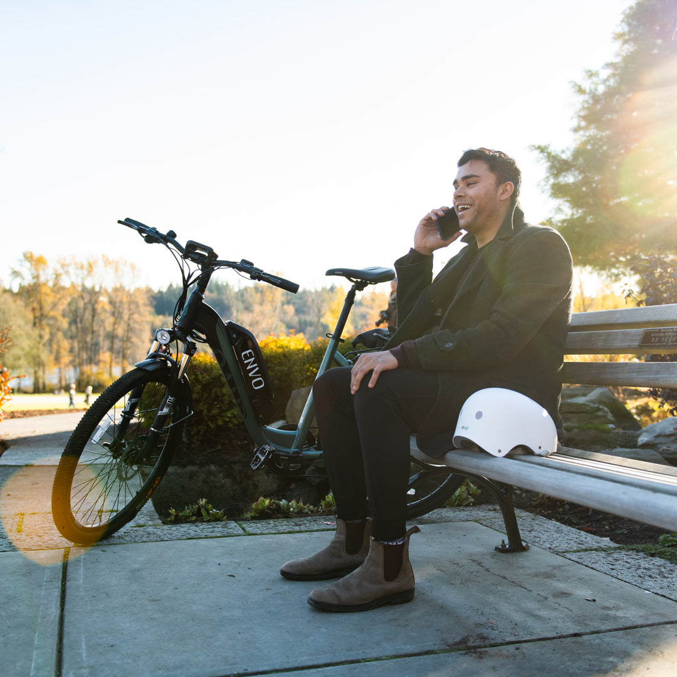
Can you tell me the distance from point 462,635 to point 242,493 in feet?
9.22

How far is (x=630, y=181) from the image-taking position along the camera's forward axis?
55.8ft

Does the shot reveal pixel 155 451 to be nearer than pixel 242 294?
Yes

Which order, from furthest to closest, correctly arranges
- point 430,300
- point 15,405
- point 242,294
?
point 242,294 → point 15,405 → point 430,300

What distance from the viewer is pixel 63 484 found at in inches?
99.5

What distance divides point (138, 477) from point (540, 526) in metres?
2.02

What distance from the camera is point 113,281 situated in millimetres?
53281

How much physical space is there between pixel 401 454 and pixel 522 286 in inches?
26.7

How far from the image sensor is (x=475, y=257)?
252 cm

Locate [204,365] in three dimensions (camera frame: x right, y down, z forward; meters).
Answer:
(-1.06, 0.21, 4.94)

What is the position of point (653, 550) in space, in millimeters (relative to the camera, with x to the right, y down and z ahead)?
(1415, 953, 2824)

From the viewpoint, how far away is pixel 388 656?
5.70ft

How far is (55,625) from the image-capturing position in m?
1.86

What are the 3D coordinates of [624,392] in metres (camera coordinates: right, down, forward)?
(6.00, 1.14, 13.20)

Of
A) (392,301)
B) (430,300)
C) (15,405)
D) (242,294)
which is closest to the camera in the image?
(430,300)

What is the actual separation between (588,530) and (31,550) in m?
2.64

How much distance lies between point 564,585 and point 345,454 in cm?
95

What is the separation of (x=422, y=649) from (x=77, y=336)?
57880 mm

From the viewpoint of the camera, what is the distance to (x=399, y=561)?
2.10m

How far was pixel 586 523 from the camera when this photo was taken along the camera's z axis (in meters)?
3.41

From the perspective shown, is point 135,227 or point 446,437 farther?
point 135,227

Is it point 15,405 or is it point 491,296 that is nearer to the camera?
point 491,296

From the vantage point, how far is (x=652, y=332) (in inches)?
91.7
